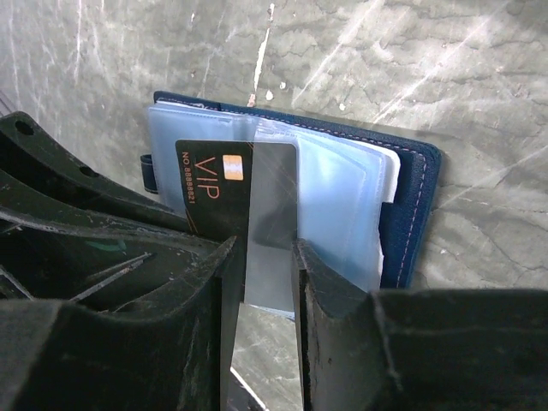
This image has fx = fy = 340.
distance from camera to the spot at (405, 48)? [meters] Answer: The depth is 0.101 meters.
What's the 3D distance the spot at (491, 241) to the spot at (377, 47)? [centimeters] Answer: Approximately 7.0 centimeters.
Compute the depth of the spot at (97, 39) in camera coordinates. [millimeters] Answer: Somewhere near 229 millimeters.
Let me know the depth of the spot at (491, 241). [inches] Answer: Depth: 4.0 inches.
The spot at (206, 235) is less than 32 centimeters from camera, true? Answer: yes
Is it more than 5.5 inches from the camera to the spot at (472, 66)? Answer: no
